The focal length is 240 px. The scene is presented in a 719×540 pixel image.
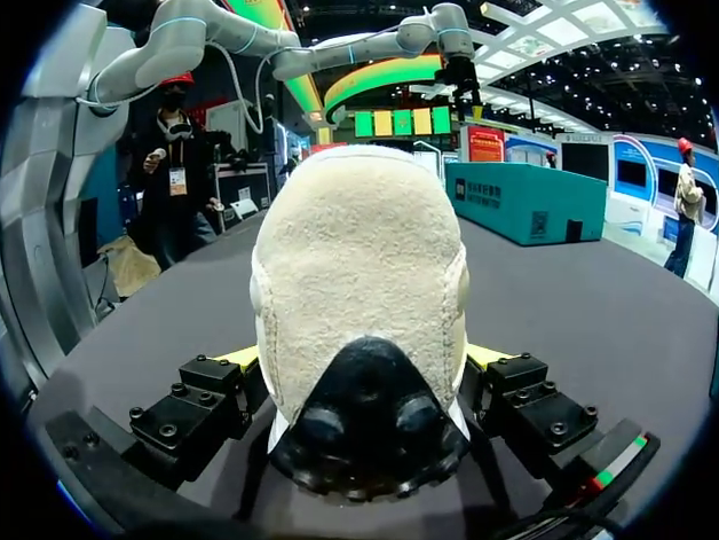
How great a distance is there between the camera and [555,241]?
1.119 feet

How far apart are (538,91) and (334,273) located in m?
8.074

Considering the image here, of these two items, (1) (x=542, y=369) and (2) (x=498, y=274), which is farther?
(2) (x=498, y=274)

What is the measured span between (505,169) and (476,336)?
0.348 metres

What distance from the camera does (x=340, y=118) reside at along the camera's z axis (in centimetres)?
618.9

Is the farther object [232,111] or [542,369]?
[232,111]

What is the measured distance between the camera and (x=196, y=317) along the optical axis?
8.04 inches

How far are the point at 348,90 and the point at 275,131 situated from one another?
2.687m

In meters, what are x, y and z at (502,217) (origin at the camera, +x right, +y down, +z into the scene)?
(0.270, -0.097, 0.396)

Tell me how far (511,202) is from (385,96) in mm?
7440

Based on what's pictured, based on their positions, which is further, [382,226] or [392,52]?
[392,52]

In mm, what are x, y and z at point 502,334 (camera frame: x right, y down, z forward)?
(111, 52, 163)

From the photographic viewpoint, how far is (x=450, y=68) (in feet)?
1.448

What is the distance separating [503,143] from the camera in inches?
220.17

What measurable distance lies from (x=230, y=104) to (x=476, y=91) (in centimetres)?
561.8

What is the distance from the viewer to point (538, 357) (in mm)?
131

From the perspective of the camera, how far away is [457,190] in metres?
0.574

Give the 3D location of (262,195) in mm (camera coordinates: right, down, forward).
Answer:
(-1063, -805, 2427)

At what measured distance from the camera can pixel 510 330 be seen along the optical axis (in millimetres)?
165

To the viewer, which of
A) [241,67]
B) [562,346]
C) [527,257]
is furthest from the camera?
[241,67]

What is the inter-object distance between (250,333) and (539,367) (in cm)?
19.9

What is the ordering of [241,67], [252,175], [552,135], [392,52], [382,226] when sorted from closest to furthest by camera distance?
1. [382,226]
2. [392,52]
3. [252,175]
4. [241,67]
5. [552,135]

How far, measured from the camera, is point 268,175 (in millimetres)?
2514
